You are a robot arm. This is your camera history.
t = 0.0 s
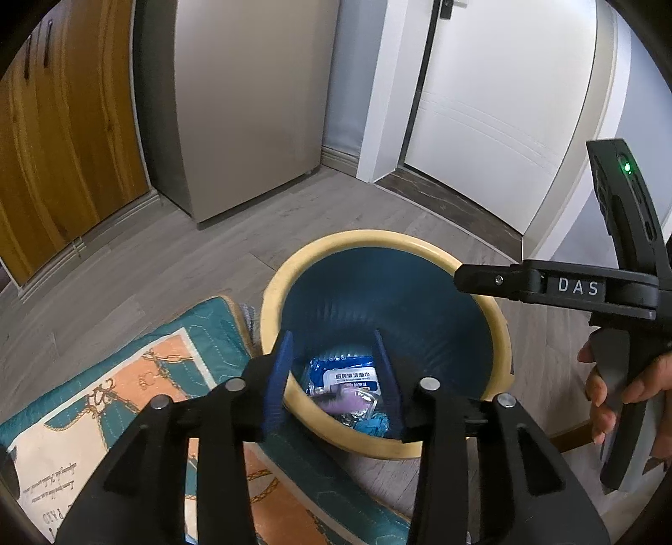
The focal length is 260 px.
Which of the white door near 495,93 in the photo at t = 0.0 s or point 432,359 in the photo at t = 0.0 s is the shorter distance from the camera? point 432,359 in the photo at t = 0.0 s
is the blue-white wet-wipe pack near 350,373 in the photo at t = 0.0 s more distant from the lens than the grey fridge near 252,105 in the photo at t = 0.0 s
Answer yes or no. no
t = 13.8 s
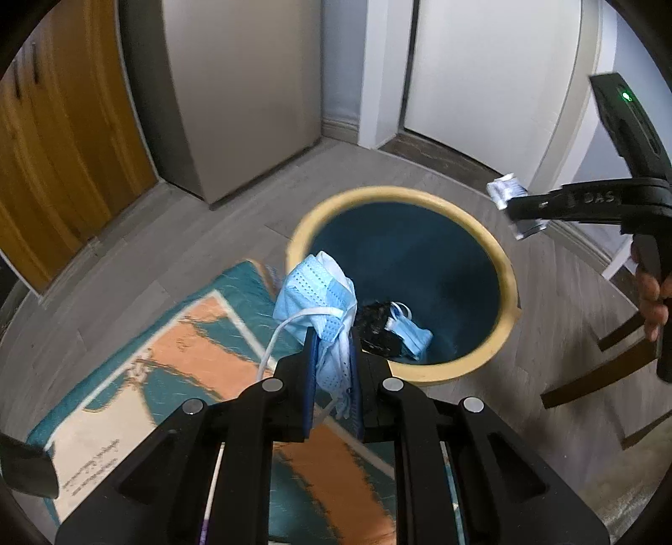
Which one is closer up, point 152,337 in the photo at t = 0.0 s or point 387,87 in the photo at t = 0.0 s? point 152,337 in the photo at t = 0.0 s
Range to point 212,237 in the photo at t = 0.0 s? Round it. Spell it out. sixty-seven centimetres
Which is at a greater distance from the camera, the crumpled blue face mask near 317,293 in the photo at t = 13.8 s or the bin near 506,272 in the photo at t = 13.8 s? the bin
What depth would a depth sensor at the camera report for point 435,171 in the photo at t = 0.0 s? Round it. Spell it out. one hundred eleven centimetres
